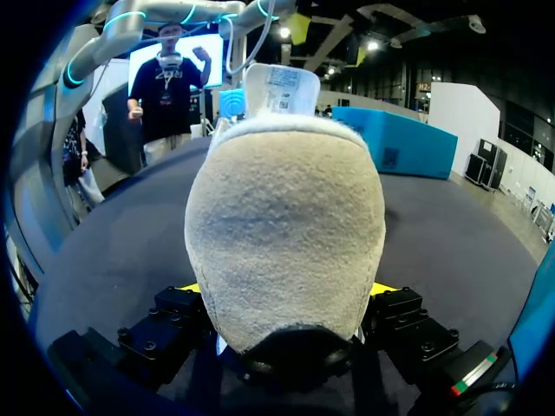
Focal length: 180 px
| range to the point at column 163, row 227 | 7.7 in |
| the point at column 360, row 87 distance from the point at column 163, row 227 | 292.3 in |
| the point at column 389, row 72 / the point at column 210, row 95 distance | 236.7 in |
| further back: the point at column 165, row 197 or the point at column 210, row 95 | the point at column 210, row 95 |
| the point at column 389, row 72 distance from viewpoint | 170.8 in |
| the point at column 368, row 140 z-depth | 15.1 in |
| depth at the point at column 360, row 87 | 205.8 in |
